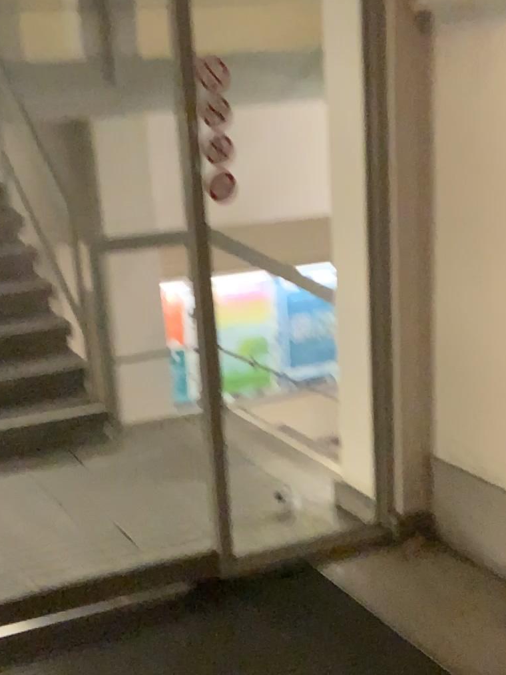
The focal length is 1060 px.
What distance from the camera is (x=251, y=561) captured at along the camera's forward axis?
143 inches

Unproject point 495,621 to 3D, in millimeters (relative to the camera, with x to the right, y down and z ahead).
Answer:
(734, 855, 3123)

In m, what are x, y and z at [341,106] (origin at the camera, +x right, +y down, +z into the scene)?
(0.29, -0.75, 3.53)

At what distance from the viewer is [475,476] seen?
3.48 meters

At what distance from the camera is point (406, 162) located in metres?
3.47

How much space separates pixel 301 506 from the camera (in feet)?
13.3

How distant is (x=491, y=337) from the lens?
3299 millimetres

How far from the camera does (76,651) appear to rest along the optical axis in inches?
124

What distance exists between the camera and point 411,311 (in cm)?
354

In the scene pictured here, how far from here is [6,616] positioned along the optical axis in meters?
3.40

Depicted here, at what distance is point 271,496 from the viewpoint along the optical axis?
4.15 metres

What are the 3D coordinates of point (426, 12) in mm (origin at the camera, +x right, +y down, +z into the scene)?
(535, -997, 3367)
